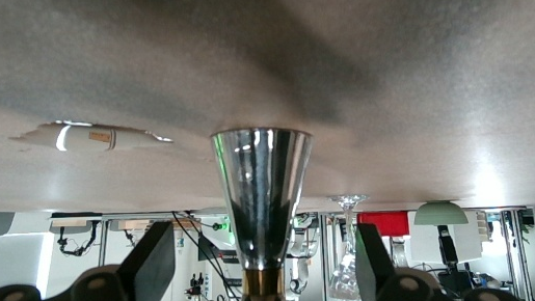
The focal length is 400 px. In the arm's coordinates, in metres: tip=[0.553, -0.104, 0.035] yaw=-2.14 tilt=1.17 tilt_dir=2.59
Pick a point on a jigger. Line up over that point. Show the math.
Jigger: pixel (263, 191)
Going straight down, the gripper lands at: (261, 148)
Offset right in the image ≈ 0.003 m
Offset up in the image ≈ 0.032 m, after correcting for the viewing angle (in raw pixels, the point is below the landing spot)
Image right, in the arm's axes = (cos(yaw), sin(yaw)) = (cos(-2.14), sin(-2.14)) = (-0.539, -0.842)
Image up, in the arm's axes = (-sin(yaw), cos(yaw)) = (0.842, -0.539)
Move = offset right · image right + offset up · image up = 0.003 · (-0.539, -0.842) + 0.032 · (0.842, -0.539) = (0.025, -0.020) m
Target = tip + move = (0.553, -0.104) + (0.025, -0.020) = (0.578, -0.124) m
Length of the move = √(0.025² + (-0.020)²) = 0.032 m
Lined up already (within 0.02 m)? 0.032 ≥ 0.02, so no
